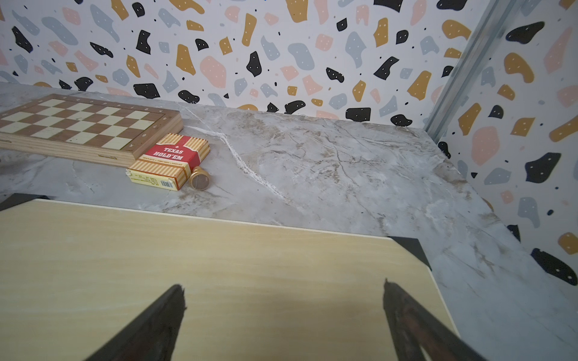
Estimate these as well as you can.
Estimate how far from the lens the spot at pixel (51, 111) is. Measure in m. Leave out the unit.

0.320

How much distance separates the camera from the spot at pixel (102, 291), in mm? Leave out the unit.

169

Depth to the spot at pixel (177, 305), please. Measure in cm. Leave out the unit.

8.9

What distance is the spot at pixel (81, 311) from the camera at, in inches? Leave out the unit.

6.2

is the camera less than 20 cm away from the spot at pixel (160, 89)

Nope

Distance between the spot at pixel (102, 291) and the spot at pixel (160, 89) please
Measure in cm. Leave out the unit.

44.0

